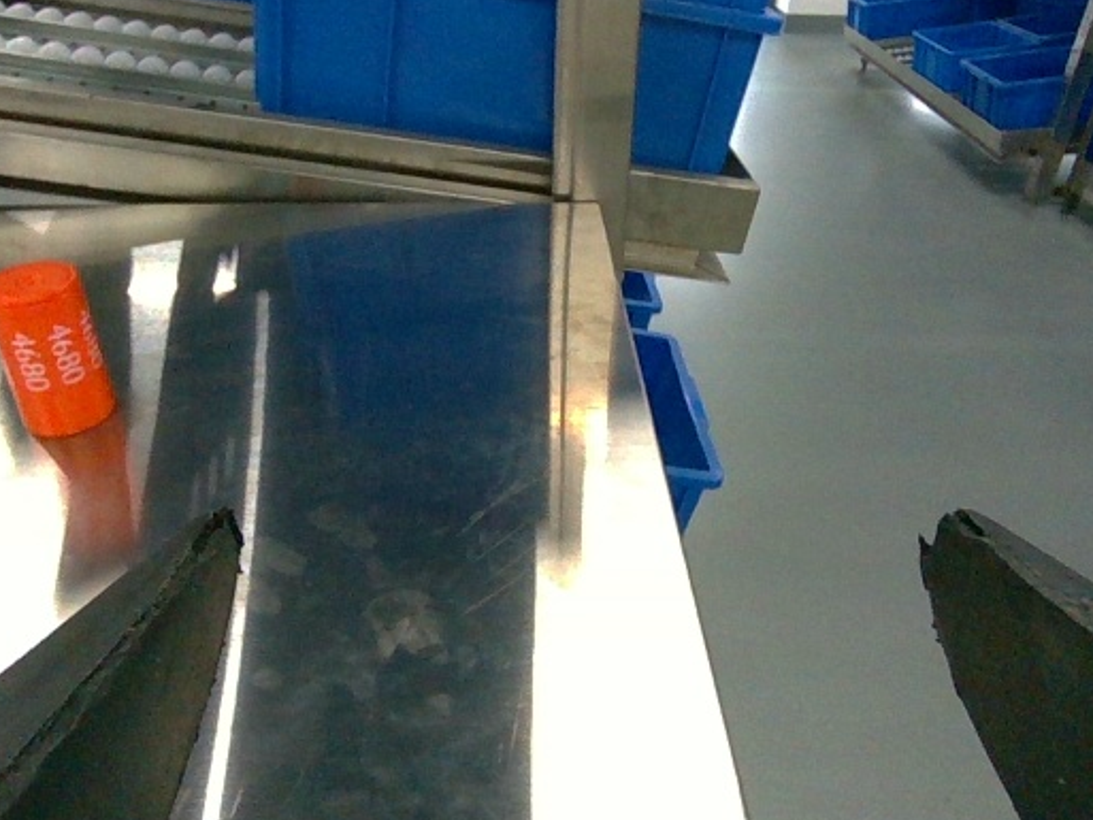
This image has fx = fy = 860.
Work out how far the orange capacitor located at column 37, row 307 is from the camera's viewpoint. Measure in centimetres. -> Roughly 41.8 cm
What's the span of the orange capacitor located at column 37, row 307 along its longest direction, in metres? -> Roughly 0.091 m
